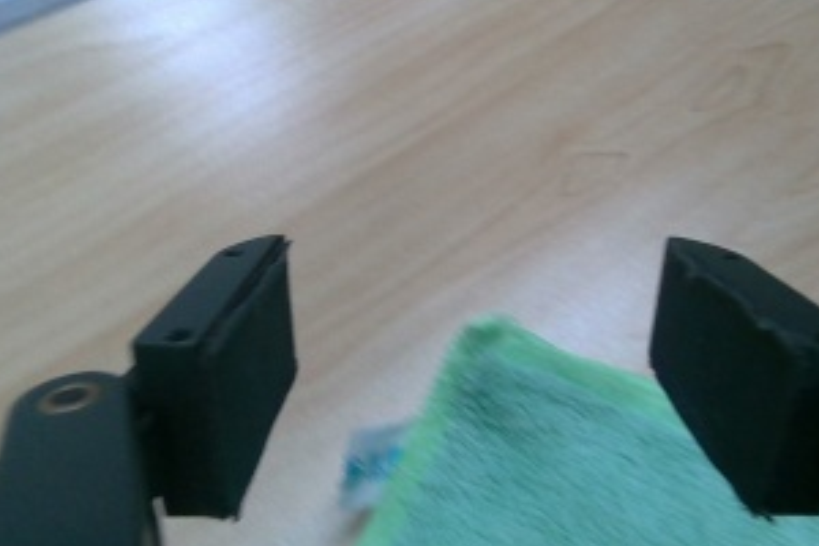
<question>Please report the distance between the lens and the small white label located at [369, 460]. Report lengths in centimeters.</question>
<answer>Roughly 16.2 cm.</answer>
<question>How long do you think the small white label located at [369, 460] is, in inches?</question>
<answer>Roughly 0.9 in.</answer>
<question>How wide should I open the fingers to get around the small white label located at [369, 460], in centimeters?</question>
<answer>Roughly 1.3 cm.</answer>
